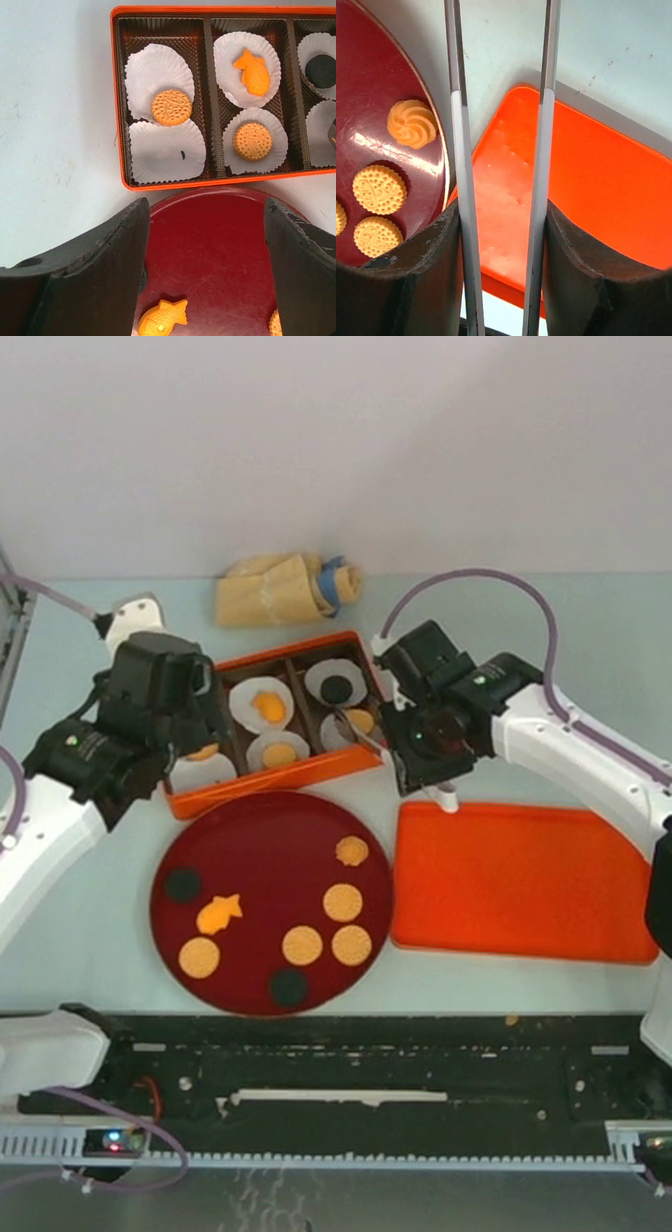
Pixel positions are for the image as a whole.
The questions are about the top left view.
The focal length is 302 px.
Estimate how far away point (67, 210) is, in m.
0.35
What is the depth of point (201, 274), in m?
0.36
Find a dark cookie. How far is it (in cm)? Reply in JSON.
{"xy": [322, 70], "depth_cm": 40.0}
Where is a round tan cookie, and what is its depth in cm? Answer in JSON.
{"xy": [170, 108], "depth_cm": 35.5}
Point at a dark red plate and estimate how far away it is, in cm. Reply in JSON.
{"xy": [213, 238], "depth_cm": 36.7}
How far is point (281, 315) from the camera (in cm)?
11.3
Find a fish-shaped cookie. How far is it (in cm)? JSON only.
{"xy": [253, 69], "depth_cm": 38.2}
